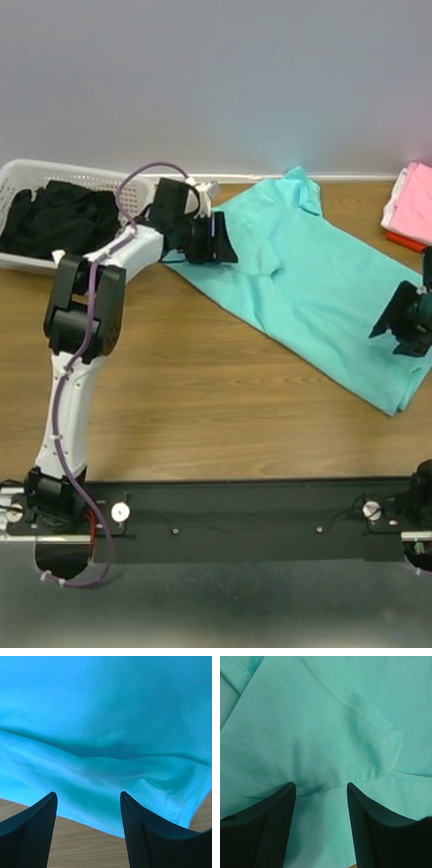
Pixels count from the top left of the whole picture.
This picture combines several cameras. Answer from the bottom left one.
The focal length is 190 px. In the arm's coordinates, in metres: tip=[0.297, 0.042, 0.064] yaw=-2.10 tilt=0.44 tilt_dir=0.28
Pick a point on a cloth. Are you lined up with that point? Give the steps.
Cloth: pixel (84, 703)
Spot straight below the gripper: (103, 766)
Gap right in the picture ≈ -0.020 m
Gap up in the picture ≈ 0.058 m
Picture right, in the arm's axes = (cos(yaw), sin(yaw)) = (cos(-2.10), sin(-2.10)) = (-0.505, -0.863)
Picture up, in the arm's axes = (-sin(yaw), cos(yaw)) = (0.863, -0.505)
Move = gap right * picture right + gap up * picture up = -0.020 * (-0.505, -0.863) + 0.058 * (0.863, -0.505) = (0.060, -0.012) m
Goal = tip + move = (0.297, 0.042) + (0.060, -0.012) = (0.357, 0.030) m
Distance to move = sqrt(0.060^2 + (-0.012)^2) = 0.061 m
Lined up (within 0.02 m)? 0.061 >= 0.02, so no
